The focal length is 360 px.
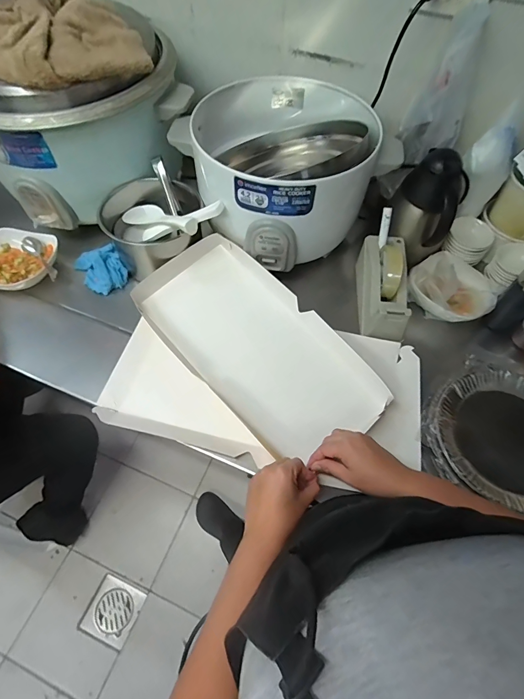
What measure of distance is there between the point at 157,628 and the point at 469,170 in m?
1.480

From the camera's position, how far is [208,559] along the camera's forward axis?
1.191m

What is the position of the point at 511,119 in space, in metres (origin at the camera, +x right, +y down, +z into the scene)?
(0.434, -0.401, 0.623)

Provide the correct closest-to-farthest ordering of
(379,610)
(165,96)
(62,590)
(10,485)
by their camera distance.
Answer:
(379,610), (165,96), (10,485), (62,590)

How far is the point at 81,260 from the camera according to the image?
2.486 ft

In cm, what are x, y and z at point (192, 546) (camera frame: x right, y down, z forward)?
(-23.7, 67.1, 121.8)

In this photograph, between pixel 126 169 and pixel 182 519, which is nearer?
pixel 126 169

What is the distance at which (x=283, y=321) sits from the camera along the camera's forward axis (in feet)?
2.149

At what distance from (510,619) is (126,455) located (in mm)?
1369

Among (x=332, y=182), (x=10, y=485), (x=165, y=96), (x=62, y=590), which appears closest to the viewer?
(x=332, y=182)

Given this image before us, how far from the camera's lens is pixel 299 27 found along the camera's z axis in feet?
2.330

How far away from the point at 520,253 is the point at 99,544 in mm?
1467

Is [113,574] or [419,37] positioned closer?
[419,37]

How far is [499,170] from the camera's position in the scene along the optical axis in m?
0.691

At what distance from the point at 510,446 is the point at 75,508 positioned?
114.6cm

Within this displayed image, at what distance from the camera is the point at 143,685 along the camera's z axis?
1.053 m

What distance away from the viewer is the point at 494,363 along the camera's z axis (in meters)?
0.629

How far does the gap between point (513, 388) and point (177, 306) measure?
0.608m

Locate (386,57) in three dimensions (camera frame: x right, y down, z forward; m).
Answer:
(0.227, -0.532, 0.651)

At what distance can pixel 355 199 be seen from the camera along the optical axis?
2.297 ft

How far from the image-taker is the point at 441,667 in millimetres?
174
